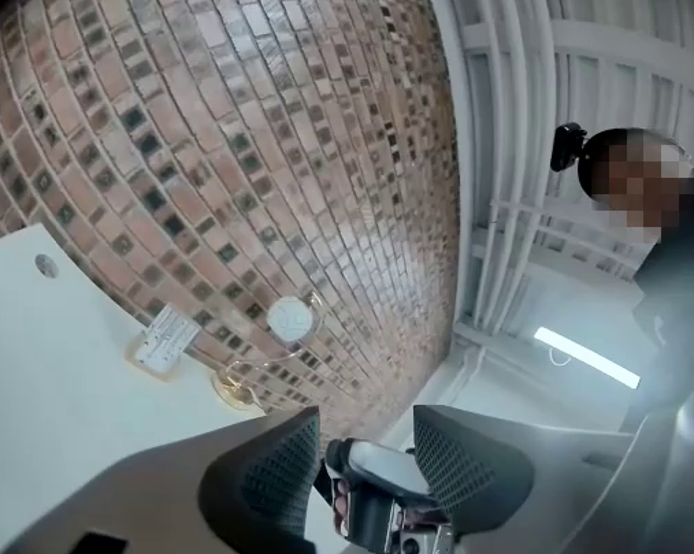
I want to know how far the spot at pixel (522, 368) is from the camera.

In this image, the depth of the spot at pixel (522, 368) is roughly 71.2 inches.

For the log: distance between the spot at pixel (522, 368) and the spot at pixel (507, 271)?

The segment joining the spot at pixel (522, 368) and the spot at pixel (507, 271) has a length of 53.2 inches.

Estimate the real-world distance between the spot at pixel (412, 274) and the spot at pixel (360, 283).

From the spot at pixel (412, 274) to the spot at pixel (360, 283) it is 17.3 inches.

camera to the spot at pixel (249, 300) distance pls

The depth of the spot at pixel (249, 300) is 23.9 inches.

